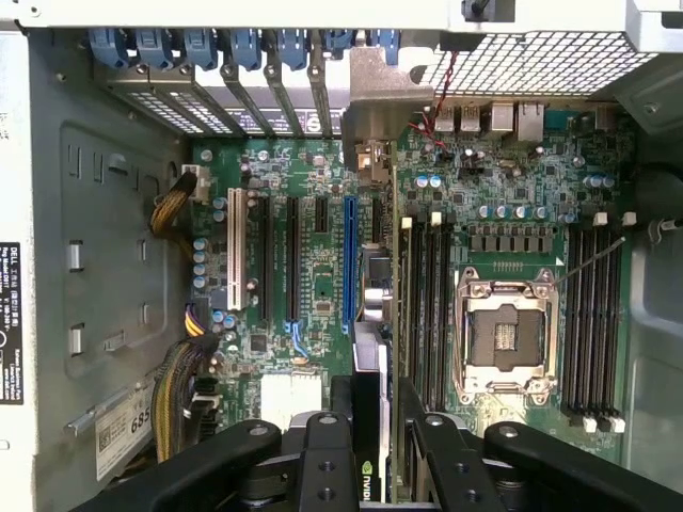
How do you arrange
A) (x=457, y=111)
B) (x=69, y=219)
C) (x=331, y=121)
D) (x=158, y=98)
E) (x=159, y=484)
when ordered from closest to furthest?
(x=159, y=484) → (x=69, y=219) → (x=158, y=98) → (x=331, y=121) → (x=457, y=111)

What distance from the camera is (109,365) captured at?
0.713 feet

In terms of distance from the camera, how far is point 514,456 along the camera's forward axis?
0.314 feet

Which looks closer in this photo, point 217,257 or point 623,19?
point 623,19

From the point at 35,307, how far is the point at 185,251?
0.443 feet

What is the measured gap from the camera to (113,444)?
0.225m

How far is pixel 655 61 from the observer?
0.211 metres

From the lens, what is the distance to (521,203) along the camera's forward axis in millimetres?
304

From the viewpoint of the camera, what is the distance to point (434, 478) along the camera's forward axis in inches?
3.26

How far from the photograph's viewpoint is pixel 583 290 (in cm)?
30.5

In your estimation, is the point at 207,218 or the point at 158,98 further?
the point at 207,218

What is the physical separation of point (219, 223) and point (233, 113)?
0.279 feet

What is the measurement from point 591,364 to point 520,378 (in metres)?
0.053

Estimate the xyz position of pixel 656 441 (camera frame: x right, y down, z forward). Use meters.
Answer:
(0.212, 0.122, 0.281)

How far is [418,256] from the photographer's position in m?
0.303

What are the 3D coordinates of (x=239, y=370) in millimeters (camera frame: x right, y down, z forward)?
(-76, 82, 312)

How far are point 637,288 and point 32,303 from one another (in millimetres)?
365
